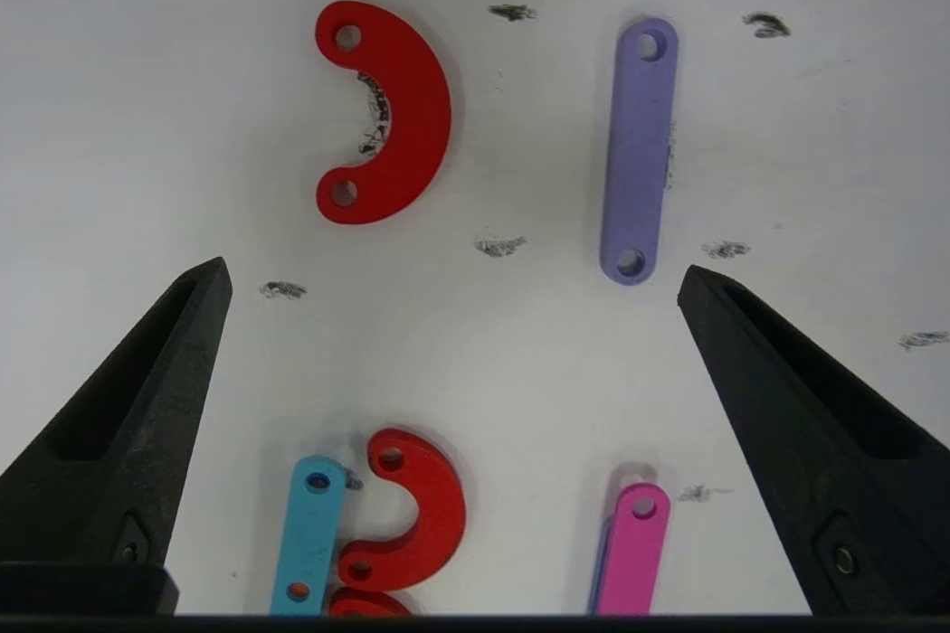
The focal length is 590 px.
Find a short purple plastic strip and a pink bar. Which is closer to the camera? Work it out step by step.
Short purple plastic strip: pixel (647, 46), depth ≈ 19.5 cm
Pink bar: pixel (635, 543), depth ≈ 22.2 cm
Comparison: 19.5 < 22.2
Closer to the camera: short purple plastic strip
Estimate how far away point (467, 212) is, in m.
0.208
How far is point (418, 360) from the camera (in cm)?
21.9
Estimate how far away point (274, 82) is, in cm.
19.9
